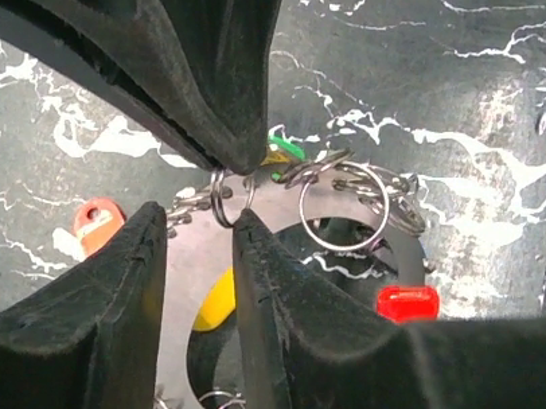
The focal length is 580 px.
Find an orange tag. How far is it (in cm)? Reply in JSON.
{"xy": [100, 219], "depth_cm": 25.5}
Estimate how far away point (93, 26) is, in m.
0.084
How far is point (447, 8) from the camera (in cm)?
25.3
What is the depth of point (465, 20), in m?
0.250
